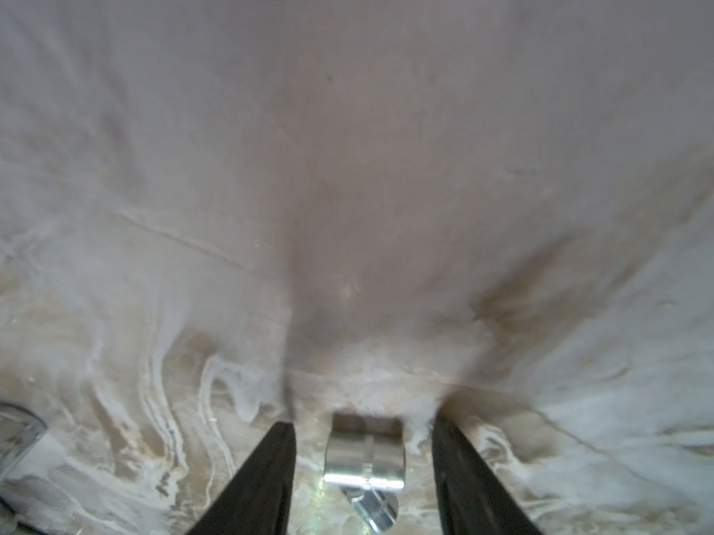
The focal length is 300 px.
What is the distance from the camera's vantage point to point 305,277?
0.070 m

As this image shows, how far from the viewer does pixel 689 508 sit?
0.340ft

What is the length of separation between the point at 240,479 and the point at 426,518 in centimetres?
9.9

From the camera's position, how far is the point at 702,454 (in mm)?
87

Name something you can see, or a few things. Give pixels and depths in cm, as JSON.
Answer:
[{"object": "short socket", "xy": [365, 452], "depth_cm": 9.3}]

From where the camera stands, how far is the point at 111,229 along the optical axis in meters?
0.069

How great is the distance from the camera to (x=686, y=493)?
9.9 cm

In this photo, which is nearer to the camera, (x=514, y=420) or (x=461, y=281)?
(x=461, y=281)

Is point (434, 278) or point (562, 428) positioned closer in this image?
point (434, 278)

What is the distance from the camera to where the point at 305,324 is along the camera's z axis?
7.8 cm

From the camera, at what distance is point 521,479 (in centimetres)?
10.5

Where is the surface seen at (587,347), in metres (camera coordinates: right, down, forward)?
(0.056, 0.018, 0.071)

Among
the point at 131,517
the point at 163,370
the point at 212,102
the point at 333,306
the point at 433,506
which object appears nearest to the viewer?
the point at 212,102

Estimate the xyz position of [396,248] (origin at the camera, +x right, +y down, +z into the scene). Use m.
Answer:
(0.008, -0.004, 0.063)

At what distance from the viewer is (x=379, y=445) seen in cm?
9.4

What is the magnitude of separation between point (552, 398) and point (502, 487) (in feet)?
0.098

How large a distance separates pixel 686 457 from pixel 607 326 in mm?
63
